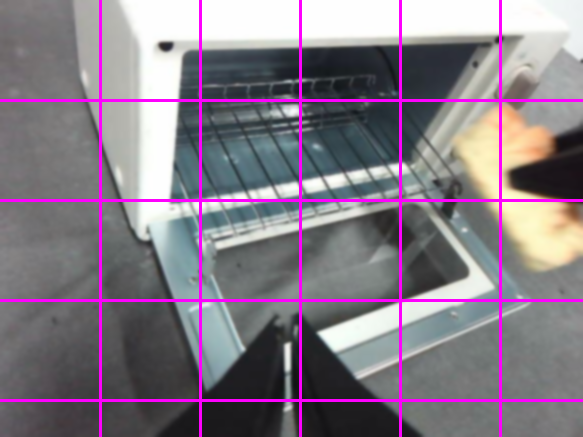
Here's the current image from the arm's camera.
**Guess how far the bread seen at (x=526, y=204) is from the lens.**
~0.231 m

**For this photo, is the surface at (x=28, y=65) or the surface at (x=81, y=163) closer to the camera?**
The surface at (x=81, y=163)

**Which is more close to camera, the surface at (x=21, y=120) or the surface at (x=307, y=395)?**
The surface at (x=307, y=395)

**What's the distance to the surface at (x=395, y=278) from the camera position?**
~0.435 m

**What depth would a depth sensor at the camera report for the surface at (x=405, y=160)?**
~0.464 m

